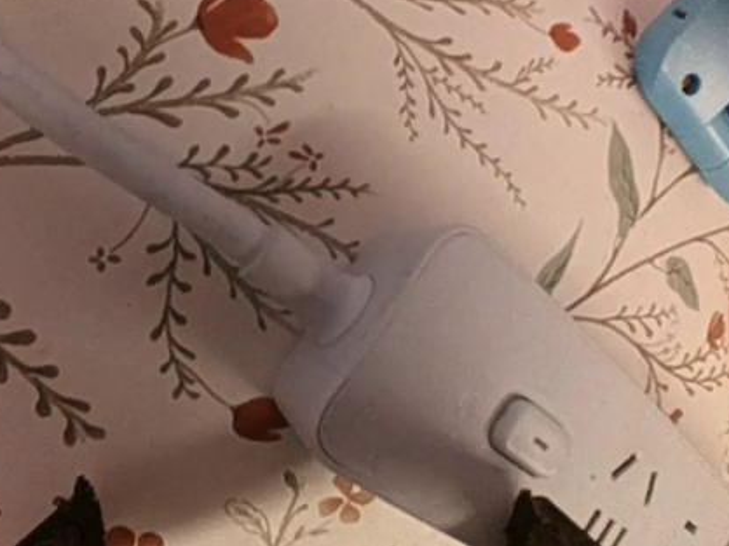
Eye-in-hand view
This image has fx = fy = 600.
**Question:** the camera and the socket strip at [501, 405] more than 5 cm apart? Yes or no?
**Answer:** yes

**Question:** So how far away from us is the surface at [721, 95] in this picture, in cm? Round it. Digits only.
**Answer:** 13

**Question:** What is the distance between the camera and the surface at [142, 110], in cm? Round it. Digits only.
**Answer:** 9

